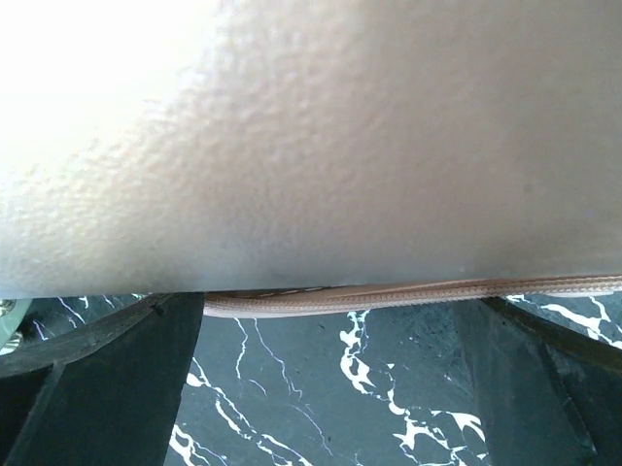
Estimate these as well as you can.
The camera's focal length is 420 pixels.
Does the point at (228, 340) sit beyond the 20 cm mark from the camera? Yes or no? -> yes
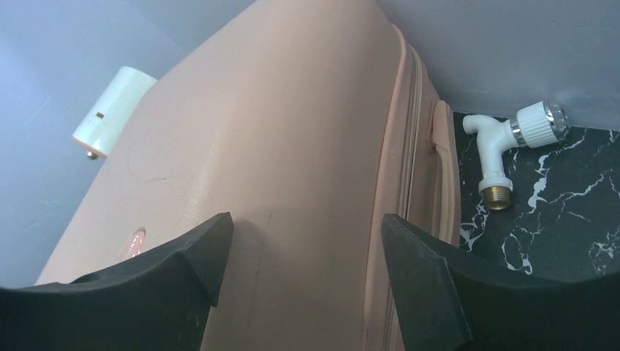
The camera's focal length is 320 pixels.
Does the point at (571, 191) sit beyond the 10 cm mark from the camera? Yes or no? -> yes
